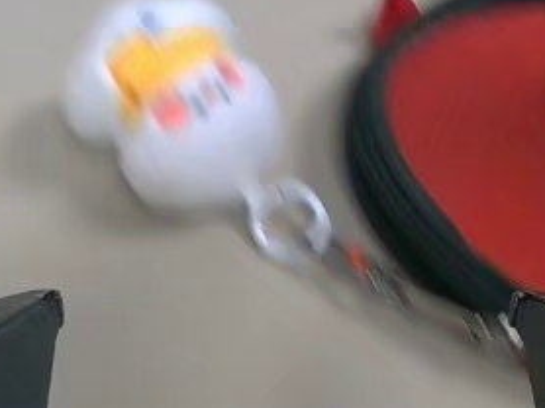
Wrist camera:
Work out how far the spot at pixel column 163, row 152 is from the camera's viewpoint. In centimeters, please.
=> 20.7 cm
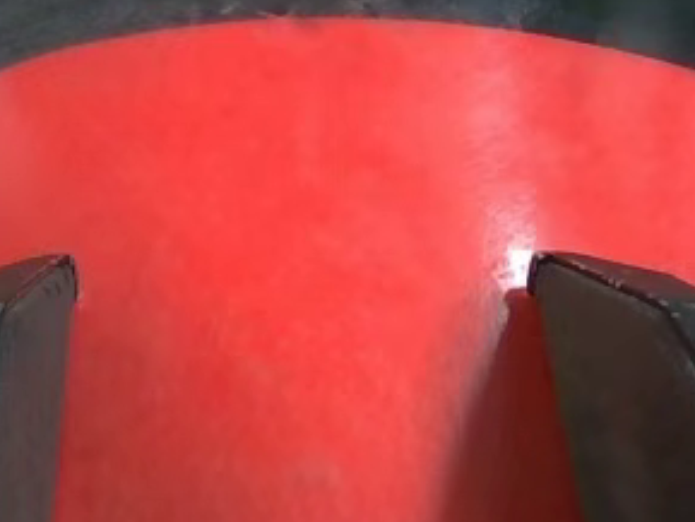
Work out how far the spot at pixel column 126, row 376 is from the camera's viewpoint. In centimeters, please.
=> 10.3 cm
